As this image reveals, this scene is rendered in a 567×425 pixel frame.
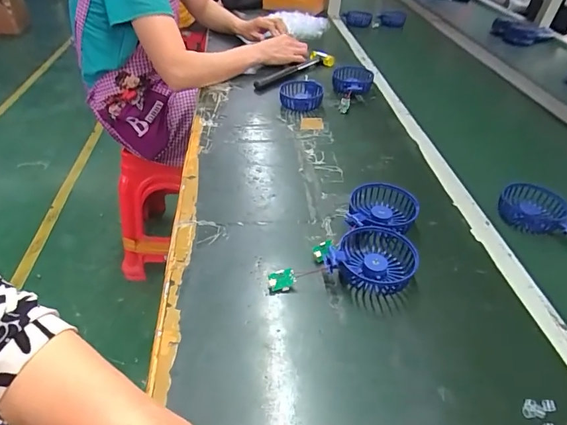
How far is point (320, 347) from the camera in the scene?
406 millimetres

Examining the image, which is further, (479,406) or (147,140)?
(147,140)

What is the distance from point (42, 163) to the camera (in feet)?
5.39

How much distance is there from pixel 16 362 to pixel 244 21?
92.7 centimetres

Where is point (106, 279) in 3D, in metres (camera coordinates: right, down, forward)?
(-0.586, 0.220, 1.309)

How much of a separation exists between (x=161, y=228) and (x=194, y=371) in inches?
48.03

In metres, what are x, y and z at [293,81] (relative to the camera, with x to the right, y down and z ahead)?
(0.021, -0.271, 0.828)

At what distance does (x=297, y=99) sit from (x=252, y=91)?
0.12 metres

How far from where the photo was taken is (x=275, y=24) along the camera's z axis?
940mm

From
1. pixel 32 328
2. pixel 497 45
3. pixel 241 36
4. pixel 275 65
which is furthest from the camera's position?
pixel 497 45

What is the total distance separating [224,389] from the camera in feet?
1.22

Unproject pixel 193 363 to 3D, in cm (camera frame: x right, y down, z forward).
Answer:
(-8.7, 14.7, 38.7)

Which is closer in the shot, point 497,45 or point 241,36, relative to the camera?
point 241,36

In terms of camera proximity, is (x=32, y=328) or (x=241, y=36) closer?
(x=32, y=328)

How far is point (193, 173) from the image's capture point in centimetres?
61.8

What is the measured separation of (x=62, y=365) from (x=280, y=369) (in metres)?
0.19

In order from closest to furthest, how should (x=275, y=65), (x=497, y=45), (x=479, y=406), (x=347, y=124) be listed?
(x=479, y=406), (x=347, y=124), (x=275, y=65), (x=497, y=45)

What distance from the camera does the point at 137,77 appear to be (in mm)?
904

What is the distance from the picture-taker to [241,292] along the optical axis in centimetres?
45.6

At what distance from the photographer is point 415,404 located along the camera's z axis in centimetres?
36.5

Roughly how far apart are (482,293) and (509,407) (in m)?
0.13

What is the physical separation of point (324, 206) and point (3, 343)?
0.41m

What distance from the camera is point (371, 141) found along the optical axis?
70.2 cm
